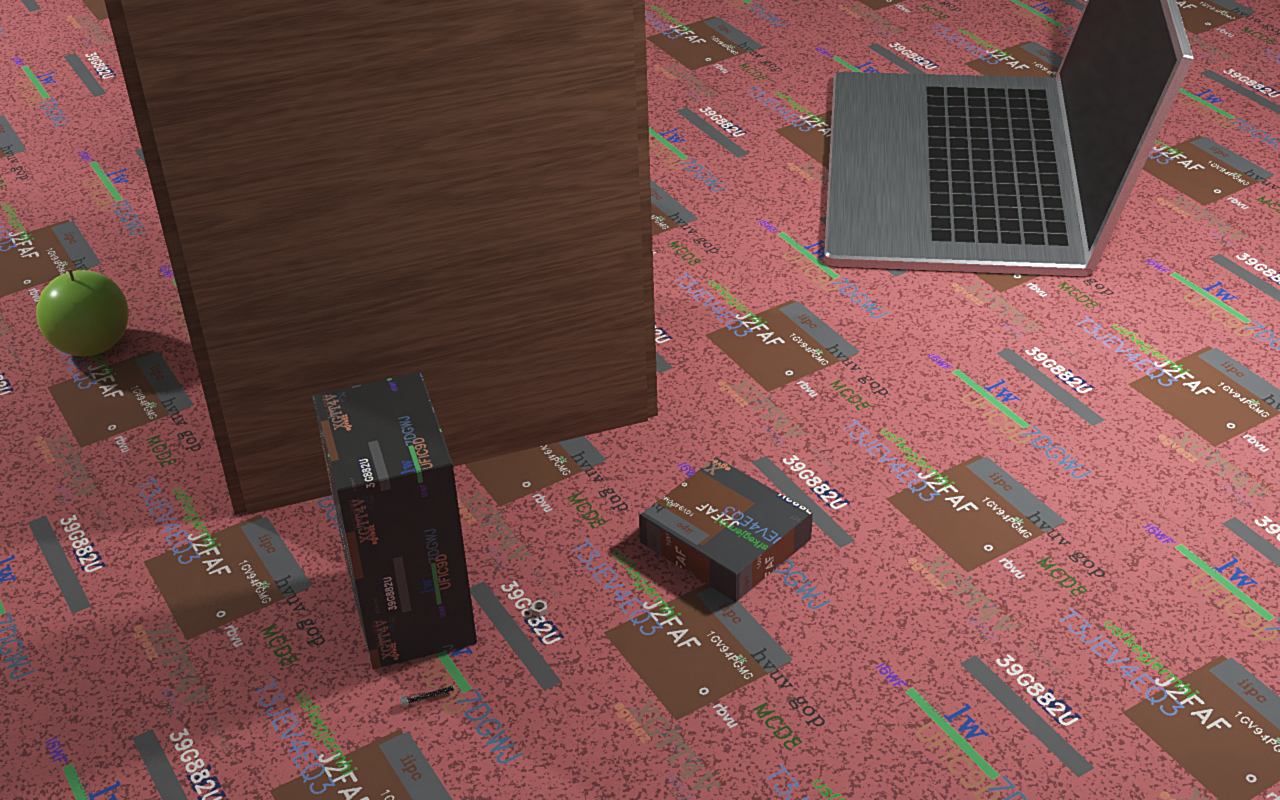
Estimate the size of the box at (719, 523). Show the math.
True size ≈ 9.0 cm
Edge pixels: (670, 492), (782, 562)
Size in the image = √((782 - 670)² + (562 - 492)²) = 132 px
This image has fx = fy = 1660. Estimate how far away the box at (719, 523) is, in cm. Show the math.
Distance = focal length × true size / size in the image = 1660 × 9.0 / 132 = 113.2 cm
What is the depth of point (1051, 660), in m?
1.038
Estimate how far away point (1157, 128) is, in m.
1.262
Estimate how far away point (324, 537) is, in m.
1.145
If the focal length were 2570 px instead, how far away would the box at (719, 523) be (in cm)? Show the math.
Distance = focal length × true size / size in the image = 2570 × 9.0 / 132 = 175.2 cm
